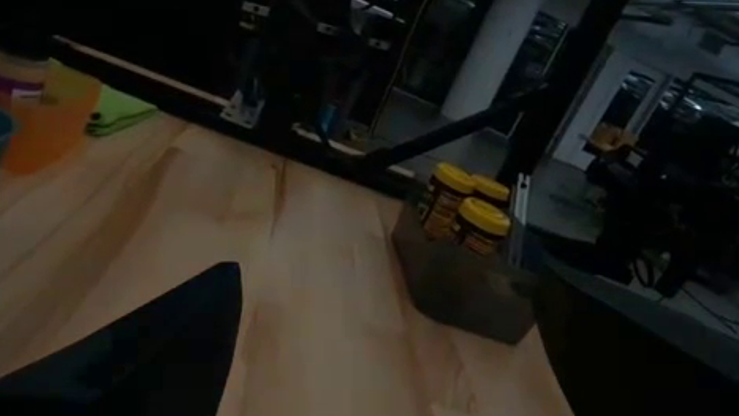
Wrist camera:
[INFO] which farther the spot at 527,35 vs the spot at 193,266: The spot at 527,35
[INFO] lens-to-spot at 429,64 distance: 485.2 centimetres
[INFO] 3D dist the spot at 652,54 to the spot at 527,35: 114.9 centimetres
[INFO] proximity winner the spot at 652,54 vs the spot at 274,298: The spot at 274,298
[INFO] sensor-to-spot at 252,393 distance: 32.1 centimetres
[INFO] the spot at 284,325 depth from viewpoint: 39.6 centimetres
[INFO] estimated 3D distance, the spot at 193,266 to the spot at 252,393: 13.3 centimetres
